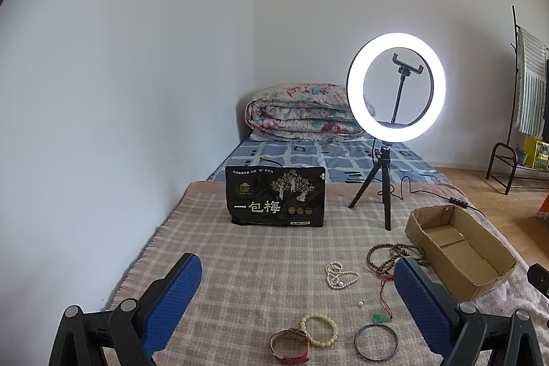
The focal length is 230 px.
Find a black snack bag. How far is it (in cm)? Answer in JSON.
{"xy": [261, 195], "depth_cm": 55.0}
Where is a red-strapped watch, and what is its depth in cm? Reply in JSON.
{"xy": [293, 333], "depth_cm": 29.8}
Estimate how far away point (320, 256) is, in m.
0.473
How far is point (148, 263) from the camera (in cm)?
41.6
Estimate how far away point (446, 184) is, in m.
0.774
